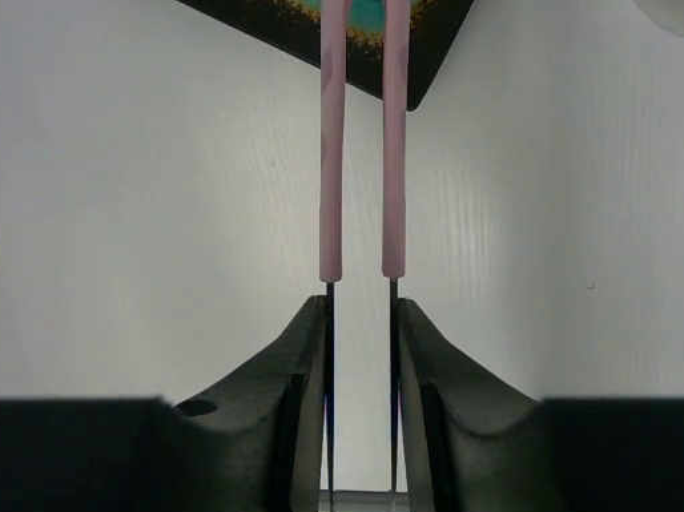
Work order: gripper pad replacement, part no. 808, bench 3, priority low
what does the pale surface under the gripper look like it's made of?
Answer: It looks like white-painted or laminated wood, with a faint grain.
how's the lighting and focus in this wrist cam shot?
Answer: Lighting is dim and a bit uneven, and the image is slightly soft.
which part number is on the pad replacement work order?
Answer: Part no. 808
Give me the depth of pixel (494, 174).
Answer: 0.298 metres.
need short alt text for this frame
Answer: Gripper holding pink-coated prongs above a white surface
